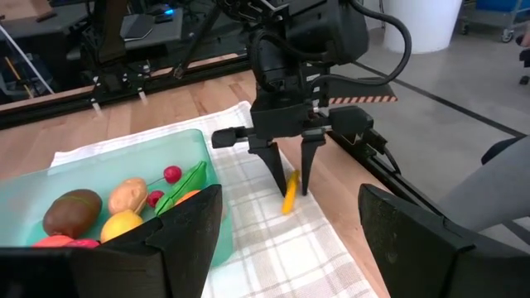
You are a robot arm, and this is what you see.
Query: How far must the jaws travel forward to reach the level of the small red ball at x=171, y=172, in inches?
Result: approximately 9.9 inches
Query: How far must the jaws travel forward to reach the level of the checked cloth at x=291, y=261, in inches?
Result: approximately 4.8 inches
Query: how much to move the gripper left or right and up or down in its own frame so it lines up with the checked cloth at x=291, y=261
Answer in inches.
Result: right 0.6 inches; down 5.6 inches
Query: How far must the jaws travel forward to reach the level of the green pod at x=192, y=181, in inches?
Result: approximately 8.7 inches
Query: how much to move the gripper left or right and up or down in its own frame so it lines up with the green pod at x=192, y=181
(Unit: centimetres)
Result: left 10.9 centimetres; down 10.1 centimetres
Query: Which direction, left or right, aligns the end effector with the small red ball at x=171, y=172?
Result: left
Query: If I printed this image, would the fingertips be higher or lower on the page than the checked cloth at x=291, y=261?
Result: higher
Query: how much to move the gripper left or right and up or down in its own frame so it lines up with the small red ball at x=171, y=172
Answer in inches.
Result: left 5.8 inches; down 4.1 inches
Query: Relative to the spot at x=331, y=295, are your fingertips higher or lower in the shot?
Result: higher
